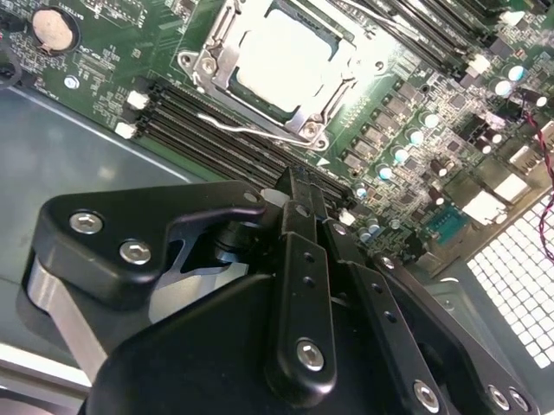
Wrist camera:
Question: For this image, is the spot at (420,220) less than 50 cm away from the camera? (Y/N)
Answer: Y

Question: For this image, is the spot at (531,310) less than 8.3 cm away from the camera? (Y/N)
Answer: N

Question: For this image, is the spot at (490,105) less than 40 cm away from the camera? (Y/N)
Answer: Y

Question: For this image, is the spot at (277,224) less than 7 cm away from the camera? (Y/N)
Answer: N

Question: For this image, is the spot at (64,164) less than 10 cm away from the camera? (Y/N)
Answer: N

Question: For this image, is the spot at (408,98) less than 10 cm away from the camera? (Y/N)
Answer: N

